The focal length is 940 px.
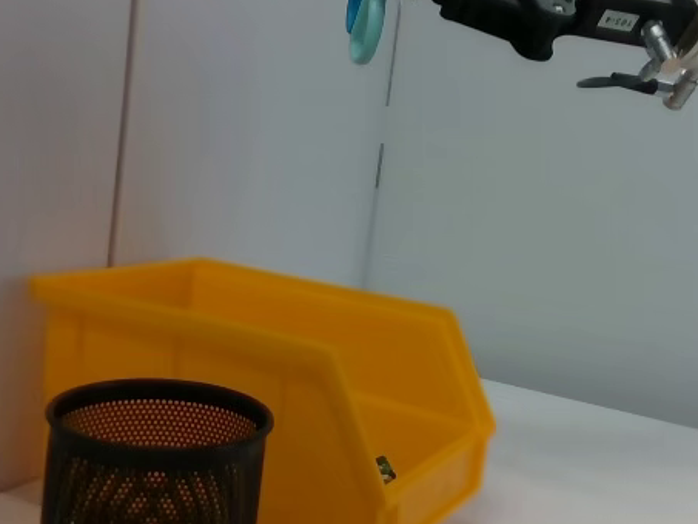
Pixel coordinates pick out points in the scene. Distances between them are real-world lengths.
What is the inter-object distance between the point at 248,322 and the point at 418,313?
114 mm

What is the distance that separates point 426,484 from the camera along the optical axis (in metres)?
0.45

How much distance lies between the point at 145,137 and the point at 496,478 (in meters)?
0.31

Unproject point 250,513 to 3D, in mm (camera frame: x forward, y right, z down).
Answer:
(354, -36, 93)

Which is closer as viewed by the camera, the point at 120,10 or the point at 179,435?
the point at 179,435

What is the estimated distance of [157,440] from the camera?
1.307ft

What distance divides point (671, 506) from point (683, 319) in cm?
27.2

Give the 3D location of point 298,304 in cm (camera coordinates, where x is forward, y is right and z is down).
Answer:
(56.8, -3.1, 2.6)

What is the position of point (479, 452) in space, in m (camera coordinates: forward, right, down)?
(0.517, 0.072, 0.105)

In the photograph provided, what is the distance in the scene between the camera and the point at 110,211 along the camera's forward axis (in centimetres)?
56.2

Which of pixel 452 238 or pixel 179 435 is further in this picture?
pixel 452 238

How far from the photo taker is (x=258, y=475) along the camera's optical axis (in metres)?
0.35

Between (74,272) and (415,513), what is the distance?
8.80 inches

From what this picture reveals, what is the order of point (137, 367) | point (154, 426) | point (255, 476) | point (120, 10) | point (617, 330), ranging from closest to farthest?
point (255, 476)
point (154, 426)
point (137, 367)
point (120, 10)
point (617, 330)

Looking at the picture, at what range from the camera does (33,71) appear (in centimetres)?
48.8

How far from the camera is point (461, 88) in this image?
898mm

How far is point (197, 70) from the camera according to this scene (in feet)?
2.03

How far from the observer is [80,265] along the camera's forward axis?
548 millimetres

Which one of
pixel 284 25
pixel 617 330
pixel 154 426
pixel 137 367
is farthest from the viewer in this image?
pixel 617 330

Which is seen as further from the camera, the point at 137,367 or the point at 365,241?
the point at 365,241

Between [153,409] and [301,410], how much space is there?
0.221ft

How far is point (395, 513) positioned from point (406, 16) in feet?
2.00

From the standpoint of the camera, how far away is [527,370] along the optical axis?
2.935 ft
